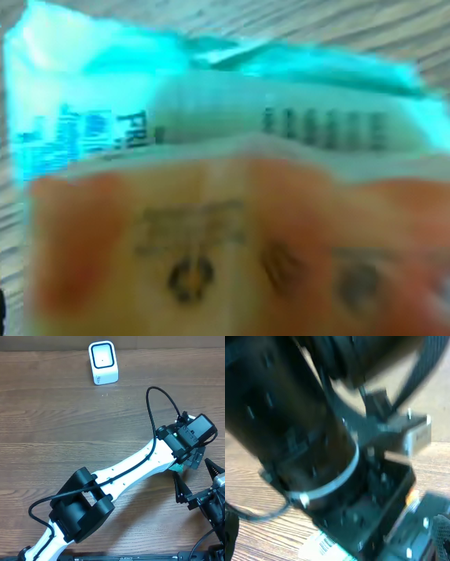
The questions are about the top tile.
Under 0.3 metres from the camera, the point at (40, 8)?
yes
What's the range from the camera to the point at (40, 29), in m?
0.168 metres
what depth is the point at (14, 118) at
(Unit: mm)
172 millimetres
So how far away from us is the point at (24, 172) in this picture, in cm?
17.2 centimetres
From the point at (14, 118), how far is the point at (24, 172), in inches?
0.8 inches
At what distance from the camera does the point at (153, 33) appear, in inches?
6.7 inches
